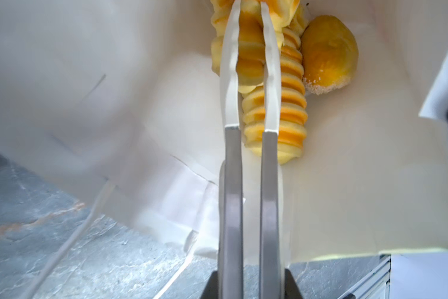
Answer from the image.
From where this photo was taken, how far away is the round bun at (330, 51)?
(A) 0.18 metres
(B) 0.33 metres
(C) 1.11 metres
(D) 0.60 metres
A
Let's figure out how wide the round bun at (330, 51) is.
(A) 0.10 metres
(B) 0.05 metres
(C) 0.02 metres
B
